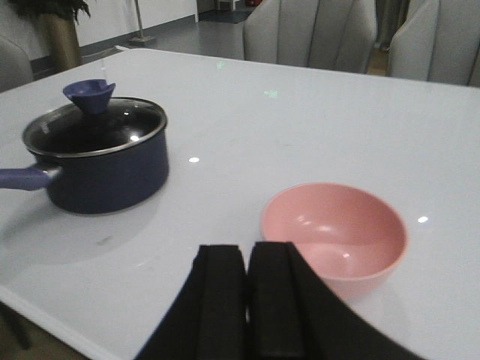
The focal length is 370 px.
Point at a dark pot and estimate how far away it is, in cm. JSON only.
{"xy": [102, 163], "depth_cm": 40.6}
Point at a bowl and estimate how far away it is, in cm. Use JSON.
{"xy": [347, 232], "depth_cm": 39.1}
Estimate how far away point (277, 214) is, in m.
0.378
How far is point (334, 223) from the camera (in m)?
0.399
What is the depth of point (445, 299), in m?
0.347
